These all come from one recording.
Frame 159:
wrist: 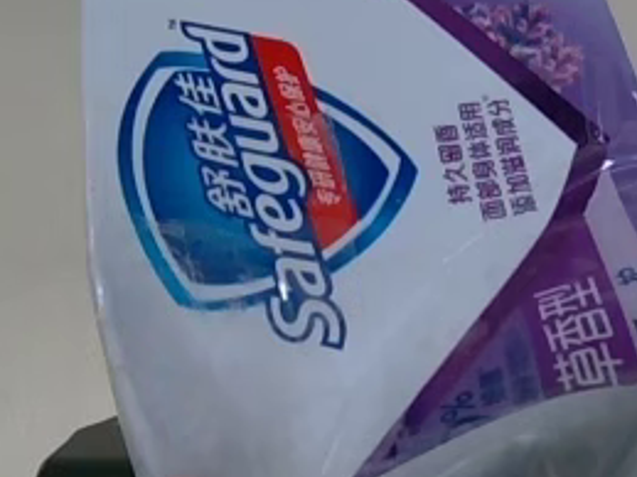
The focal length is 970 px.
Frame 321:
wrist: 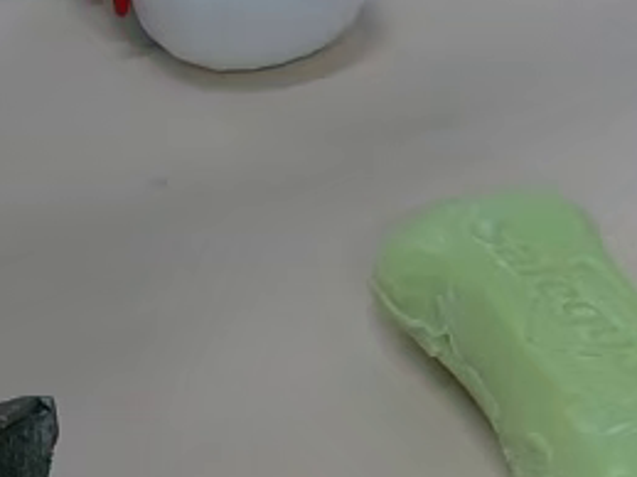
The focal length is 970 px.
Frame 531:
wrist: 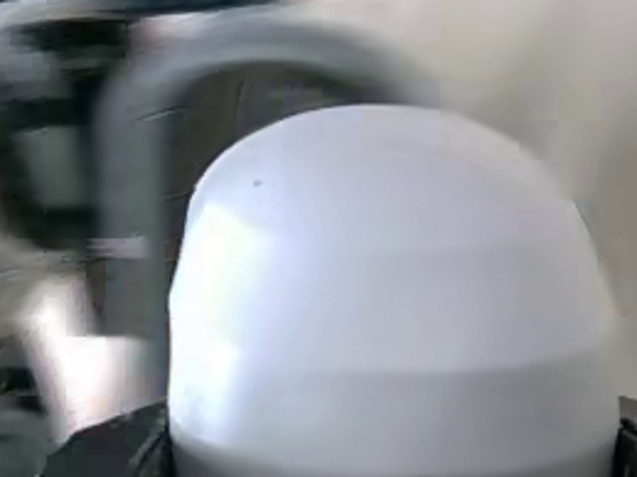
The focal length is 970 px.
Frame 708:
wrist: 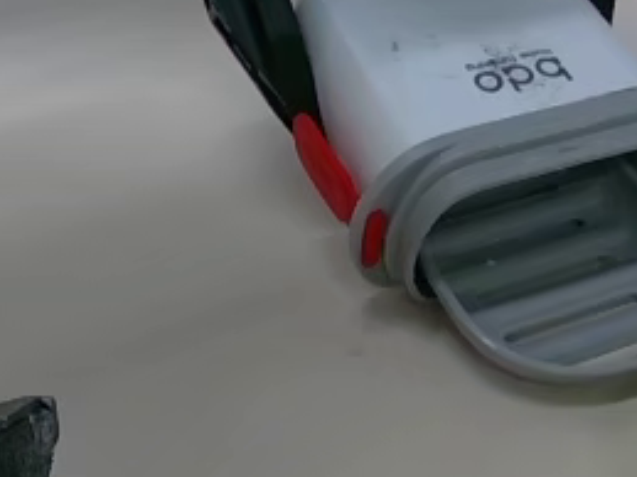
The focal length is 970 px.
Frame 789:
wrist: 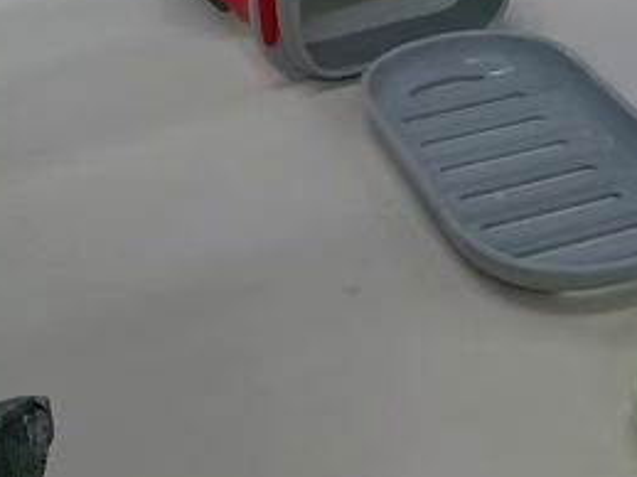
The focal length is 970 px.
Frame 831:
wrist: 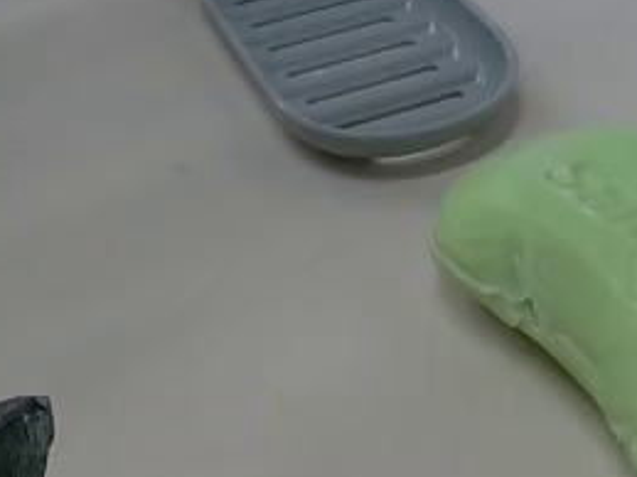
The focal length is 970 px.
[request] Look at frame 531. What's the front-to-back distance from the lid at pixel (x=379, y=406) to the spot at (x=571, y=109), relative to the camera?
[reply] Close to 179 mm.
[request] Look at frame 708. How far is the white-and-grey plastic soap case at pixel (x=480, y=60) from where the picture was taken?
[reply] The depth is 199 mm.
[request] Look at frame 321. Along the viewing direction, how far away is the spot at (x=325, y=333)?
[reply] That's 196 mm.
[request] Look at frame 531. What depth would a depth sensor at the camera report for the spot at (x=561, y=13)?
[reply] I'd say 272 mm.
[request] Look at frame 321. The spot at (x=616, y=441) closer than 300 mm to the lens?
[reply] yes
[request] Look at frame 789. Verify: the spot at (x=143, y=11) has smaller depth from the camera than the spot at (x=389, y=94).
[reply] no
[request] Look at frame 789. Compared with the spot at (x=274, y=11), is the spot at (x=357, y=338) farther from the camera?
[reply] no
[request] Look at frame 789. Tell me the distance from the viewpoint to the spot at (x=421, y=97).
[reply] Approximately 243 mm.
